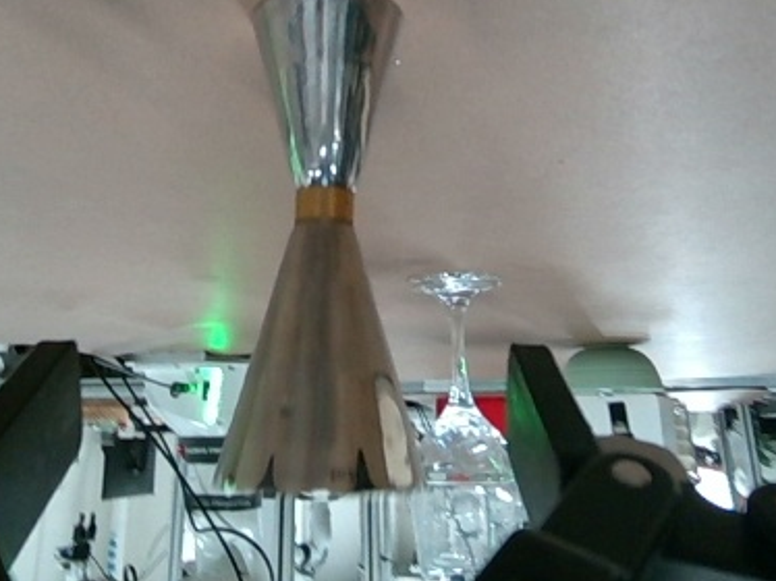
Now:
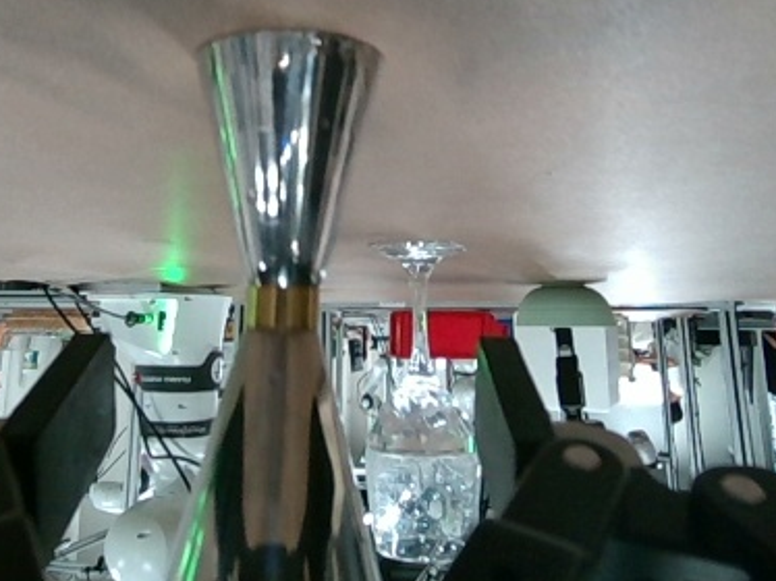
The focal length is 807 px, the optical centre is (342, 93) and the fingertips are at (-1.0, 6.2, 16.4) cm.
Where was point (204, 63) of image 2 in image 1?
[259, 21]
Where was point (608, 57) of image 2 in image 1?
out of view
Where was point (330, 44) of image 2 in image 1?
out of view
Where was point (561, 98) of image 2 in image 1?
[560, 56]
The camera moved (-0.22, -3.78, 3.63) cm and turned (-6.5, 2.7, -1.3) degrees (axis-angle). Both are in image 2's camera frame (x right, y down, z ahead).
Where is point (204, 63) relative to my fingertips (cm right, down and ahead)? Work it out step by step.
Match in image 1: (259, 21)
Lens distortion: small
With the camera's turn undone = (259, 21) rotated by (6.5, -2.7, 1.3) degrees = (221, -76)
Parallax in y = -76 − 63 = -139 px
Pixels from centre = -76 − 93 = -169 px
Depth = (focal length × move down − pixels from centre × move ahead) / parallax = (807 × (-3.78) − (-169) × 3.63) / (-139) = (-3050.46 − (-613.47)) / (-139) = -2436.99 / (-139) = 17.5 cm
Right of the camera = (x − centre x) × depth / focal length = (204 − 342) × 17.5 / 807 = -3.0 cm
Down from the camera = (y − centre y) × depth / focal length = (63 − 93) × 17.5 / 807 = -0.7 cm
Offset = (right, down, depth) − fingertips = (-3.0, -0.7, 17.5) − (-1.0, 6.2, 16.4) = (-2.0, -6.9, 1.1) cm
If I closed now, would that point be between the fingertips? no
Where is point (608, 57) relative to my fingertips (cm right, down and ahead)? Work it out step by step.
Match in image 1: out of view, so can't triangulate
Depth ≈ 17.2 cm
Right of the camera = (x − centre x) × depth / focal length = (608 − 342) × 17.2 / 807 = 5.7 cm
Down from the camera = (y − centre y) × depth / focal length = (57 − 93) × 17.2 / 807 = -0.8 cm
Offset = (right, down, depth) − fingertips = (5.7, -0.8, 17.2) − (-1.0, 6.2, 16.4) = (6.7, -7.0, 0.8) cm
If I closed now, would that point be between the fingertips? no
